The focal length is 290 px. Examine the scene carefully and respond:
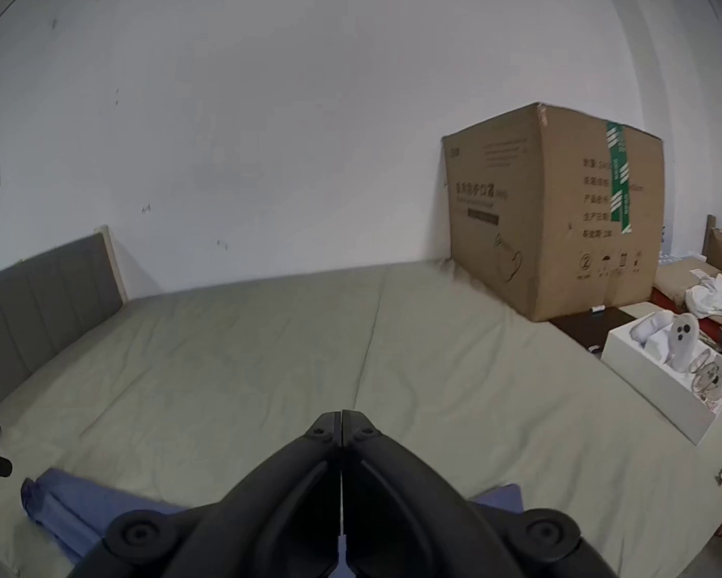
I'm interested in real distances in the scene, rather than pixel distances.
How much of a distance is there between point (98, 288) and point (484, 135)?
154.1 centimetres

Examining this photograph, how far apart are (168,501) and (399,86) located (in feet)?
4.352

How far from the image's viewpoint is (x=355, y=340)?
61.9 cm

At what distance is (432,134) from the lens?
3.359 feet

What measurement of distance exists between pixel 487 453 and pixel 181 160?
51.63 inches

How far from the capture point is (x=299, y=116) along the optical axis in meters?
0.957

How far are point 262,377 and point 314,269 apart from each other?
69.4 centimetres

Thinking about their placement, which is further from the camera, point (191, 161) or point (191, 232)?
point (191, 232)

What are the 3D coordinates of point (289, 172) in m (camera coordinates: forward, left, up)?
(1.026, 0.268, 0.445)

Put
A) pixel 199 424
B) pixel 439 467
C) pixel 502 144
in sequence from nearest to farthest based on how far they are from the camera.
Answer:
pixel 439 467, pixel 199 424, pixel 502 144

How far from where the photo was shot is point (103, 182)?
2.992ft

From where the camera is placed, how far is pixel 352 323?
70.2cm

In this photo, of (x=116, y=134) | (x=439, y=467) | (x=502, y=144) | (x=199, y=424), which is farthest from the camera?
(x=116, y=134)

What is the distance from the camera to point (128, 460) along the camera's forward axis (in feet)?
0.978

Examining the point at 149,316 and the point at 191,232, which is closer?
the point at 149,316

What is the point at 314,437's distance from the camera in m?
0.087

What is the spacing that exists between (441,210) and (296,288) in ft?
2.138

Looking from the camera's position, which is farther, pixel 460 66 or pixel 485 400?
pixel 460 66

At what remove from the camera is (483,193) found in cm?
80.3

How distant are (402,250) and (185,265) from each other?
3.046 ft

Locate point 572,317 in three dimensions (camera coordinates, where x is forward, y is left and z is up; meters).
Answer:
(0.615, -0.540, -0.068)

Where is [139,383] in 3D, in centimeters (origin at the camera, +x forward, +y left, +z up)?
(49.1, 48.4, -20.6)

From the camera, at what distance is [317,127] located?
978 millimetres
